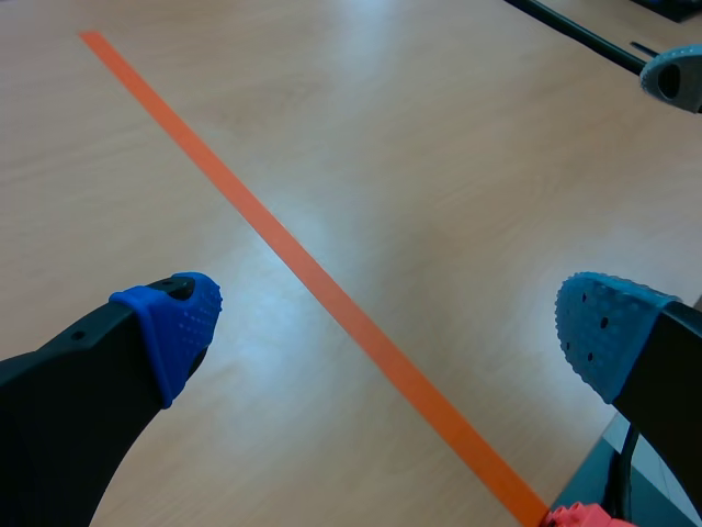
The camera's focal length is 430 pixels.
From where this photo was taken, how far away is point column 78, row 402 in cm? Round it. Answer: Maybe 7 centimetres.
What's the camera depth reading for point column 79, row 286 in cm? Round it. Answer: Estimated at 28 centimetres.
How far away from the viewer does point column 245, row 293 sit in cm? Round it. Answer: Roughly 29 centimetres from the viewpoint.
Is point column 258, row 65 nearer the camera than point column 24, row 148 is? Answer: no
